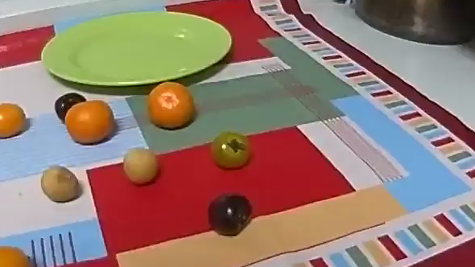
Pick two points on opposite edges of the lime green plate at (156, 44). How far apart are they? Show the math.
True size ≈ 22.1 cm
Opposite edges: (41, 58), (230, 39)
Size in the image = √((230 - 41)² + (58 - 39)²) = 190 px
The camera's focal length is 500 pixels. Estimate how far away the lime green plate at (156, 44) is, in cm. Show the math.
Depth = focal length · true size / size in the image = 500 · 22.1 / 190 = 58.2 cm
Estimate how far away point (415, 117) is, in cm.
44.9
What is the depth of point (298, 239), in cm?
32.1
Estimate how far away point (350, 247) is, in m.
0.31
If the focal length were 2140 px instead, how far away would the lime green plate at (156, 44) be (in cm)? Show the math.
Depth = focal length · true size / size in the image = 2140 · 22.1 / 190 = 248.9 cm
